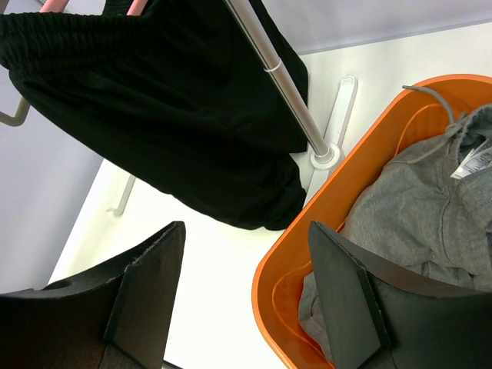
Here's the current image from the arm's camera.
How far from the tips of my gripper is the orange tub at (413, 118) (m)? Just the number. Answer: 0.357
